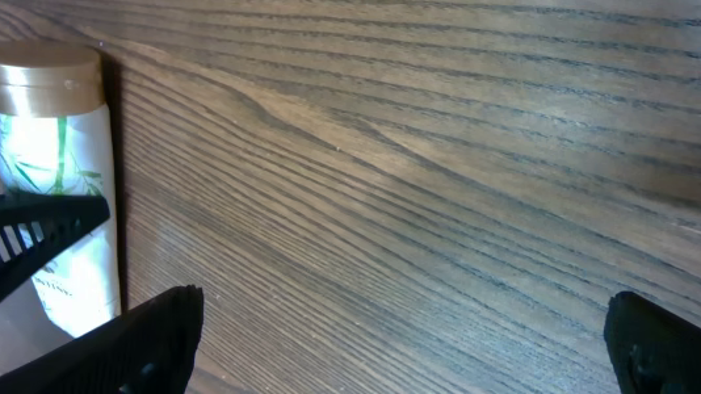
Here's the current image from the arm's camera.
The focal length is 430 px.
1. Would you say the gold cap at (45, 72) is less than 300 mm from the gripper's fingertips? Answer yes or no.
Yes
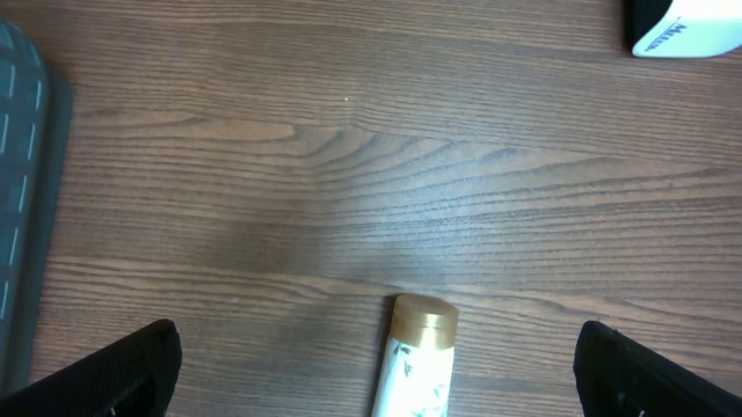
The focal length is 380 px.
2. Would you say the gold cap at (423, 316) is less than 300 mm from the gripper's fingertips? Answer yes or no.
Yes
